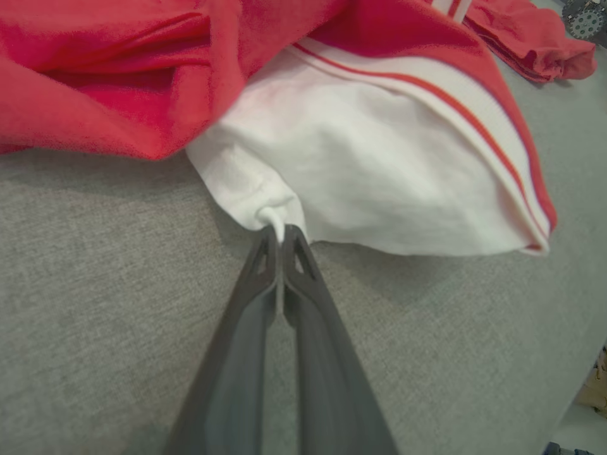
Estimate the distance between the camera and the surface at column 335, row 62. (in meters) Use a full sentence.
The z-distance from the camera to the surface at column 335, row 62 is 0.121 meters.
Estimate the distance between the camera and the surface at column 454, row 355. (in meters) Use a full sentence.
The z-distance from the camera to the surface at column 454, row 355 is 0.138 meters.
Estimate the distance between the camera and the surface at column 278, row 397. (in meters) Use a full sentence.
The z-distance from the camera to the surface at column 278, row 397 is 0.100 meters.
